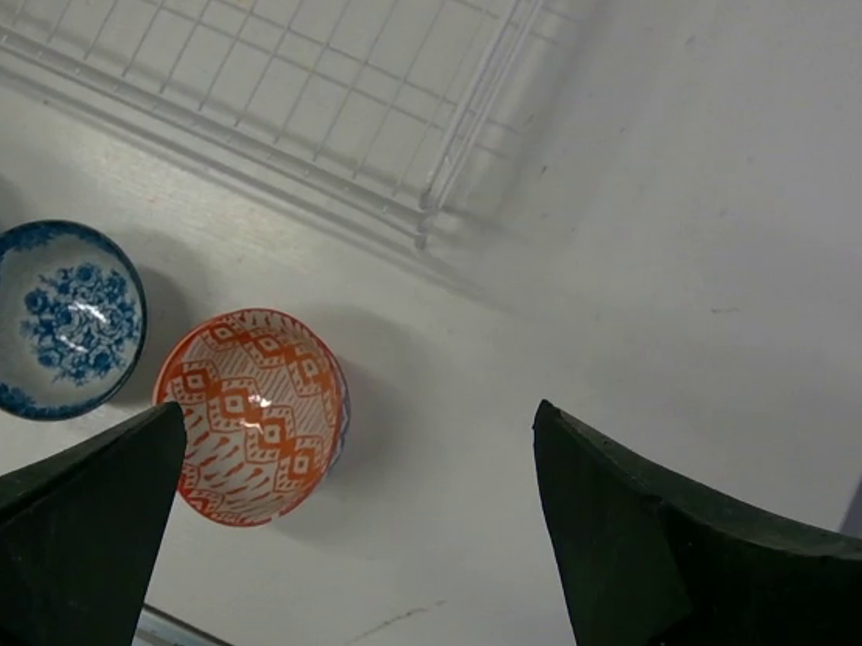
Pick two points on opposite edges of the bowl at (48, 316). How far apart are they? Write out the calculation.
Real span ≈ 11.8 cm
Edge pixels: (48, 221), (48, 420)
Span in the image = 420 − 221 = 199 px
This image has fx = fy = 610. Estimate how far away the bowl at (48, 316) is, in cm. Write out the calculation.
Distance from the camera = focal length × real span ÷ span in the image = 610 × 11.8 ÷ 199 = 36.2 cm
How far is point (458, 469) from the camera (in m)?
0.40
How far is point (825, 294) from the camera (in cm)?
39.4
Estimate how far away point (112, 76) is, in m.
0.42
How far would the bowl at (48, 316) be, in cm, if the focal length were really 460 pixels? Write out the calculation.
Distance from the camera = focal length × real span ÷ span in the image = 460 × 11.8 ÷ 199 = 27.3 cm
